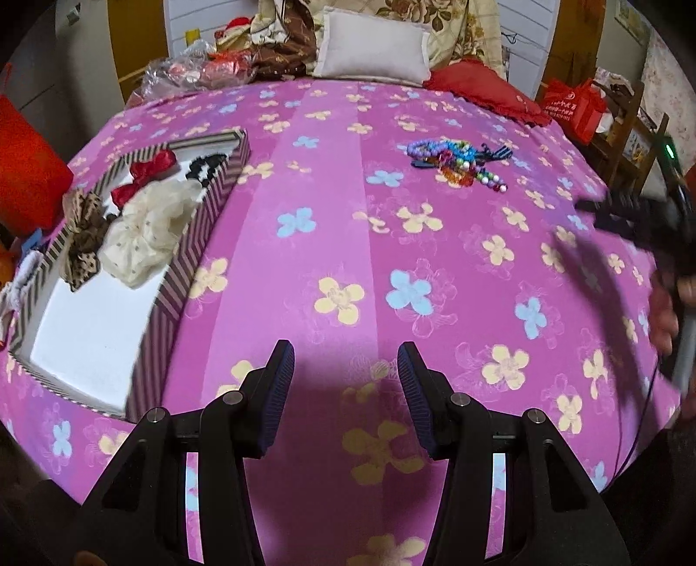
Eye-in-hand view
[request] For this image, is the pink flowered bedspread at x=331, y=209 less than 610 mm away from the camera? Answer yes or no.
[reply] yes
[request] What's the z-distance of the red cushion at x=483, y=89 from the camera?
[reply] approx. 560 mm
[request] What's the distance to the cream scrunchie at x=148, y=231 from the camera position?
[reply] approx. 177 mm
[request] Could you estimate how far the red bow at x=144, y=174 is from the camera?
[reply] approx. 259 mm
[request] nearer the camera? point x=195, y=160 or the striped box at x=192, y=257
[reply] the striped box at x=192, y=257
